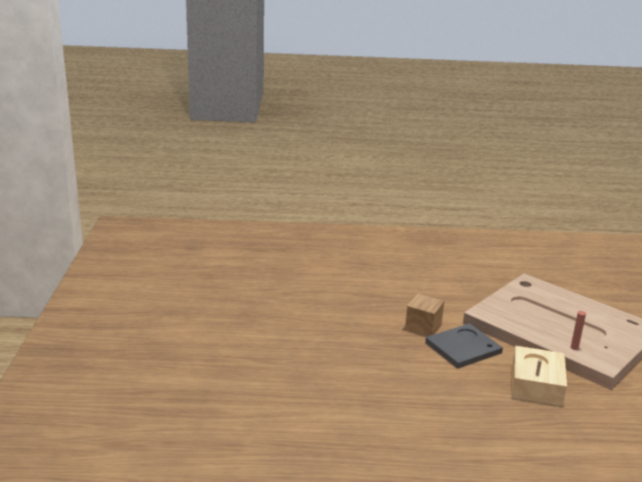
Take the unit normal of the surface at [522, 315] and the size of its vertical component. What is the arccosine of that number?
Around 1°.
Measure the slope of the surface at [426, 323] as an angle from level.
Around 90°.
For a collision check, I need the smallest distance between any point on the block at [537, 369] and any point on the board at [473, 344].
Around 1.1 inches.
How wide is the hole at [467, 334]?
Around 1.1 inches.
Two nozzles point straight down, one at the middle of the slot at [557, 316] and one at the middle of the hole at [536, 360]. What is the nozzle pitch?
Around 5.6 inches.
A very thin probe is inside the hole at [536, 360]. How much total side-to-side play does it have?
Around 1.2 inches.
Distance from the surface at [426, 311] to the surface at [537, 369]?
Around 6.9 inches.
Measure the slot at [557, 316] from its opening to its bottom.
Around 0.2 inches.
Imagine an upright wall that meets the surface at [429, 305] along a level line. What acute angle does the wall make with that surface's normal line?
Around 0°.
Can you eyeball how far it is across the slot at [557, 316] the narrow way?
Around 1.3 inches.
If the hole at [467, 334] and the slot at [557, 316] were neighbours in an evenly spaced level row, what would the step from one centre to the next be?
Around 5.4 inches.
